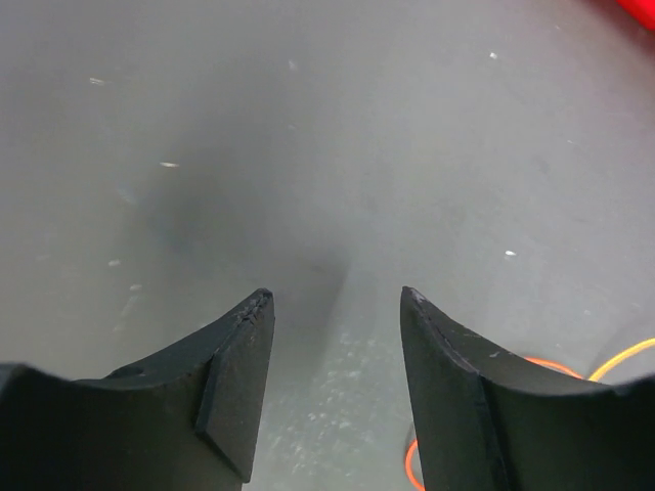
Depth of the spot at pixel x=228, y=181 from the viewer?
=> About 16.8 cm
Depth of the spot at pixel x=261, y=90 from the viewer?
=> About 17.4 cm
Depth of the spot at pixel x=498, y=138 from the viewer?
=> About 21.2 cm
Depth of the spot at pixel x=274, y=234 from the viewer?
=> About 17.3 cm
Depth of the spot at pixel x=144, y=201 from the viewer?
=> About 15.8 cm
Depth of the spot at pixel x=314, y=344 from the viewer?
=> About 17.6 cm
